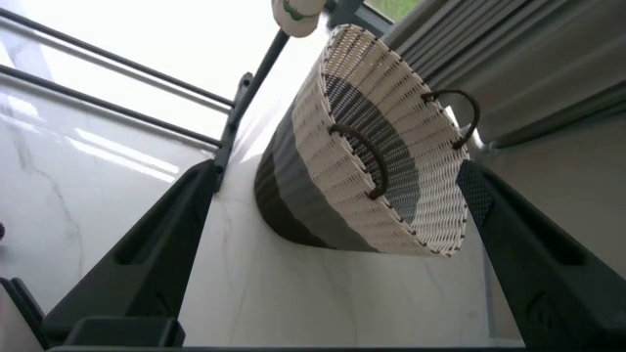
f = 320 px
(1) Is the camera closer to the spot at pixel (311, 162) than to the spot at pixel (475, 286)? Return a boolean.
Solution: True
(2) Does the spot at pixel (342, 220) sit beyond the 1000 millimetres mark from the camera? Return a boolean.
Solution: False
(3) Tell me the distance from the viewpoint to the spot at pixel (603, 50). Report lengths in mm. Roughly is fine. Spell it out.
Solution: One thousand sixty-two millimetres
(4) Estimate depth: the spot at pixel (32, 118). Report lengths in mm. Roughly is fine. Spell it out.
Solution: Seven hundred twenty-nine millimetres
